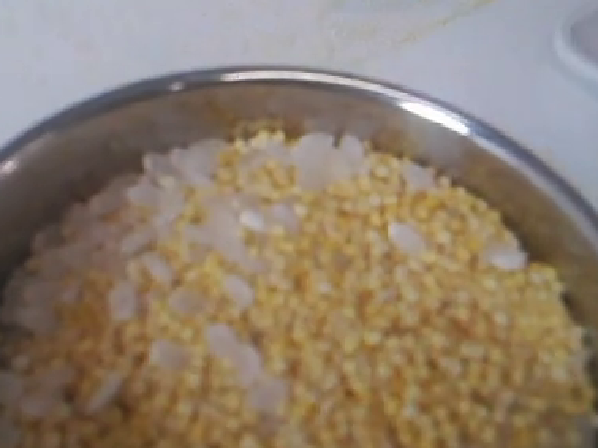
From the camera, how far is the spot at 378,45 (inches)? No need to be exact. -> ~14 inches
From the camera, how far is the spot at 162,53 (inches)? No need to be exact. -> ~13 inches
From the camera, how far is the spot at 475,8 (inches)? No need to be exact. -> ~15 inches
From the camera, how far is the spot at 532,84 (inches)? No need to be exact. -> ~13 inches
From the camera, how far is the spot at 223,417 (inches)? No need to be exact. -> ~3 inches
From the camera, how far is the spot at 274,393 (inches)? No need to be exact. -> ~3 inches
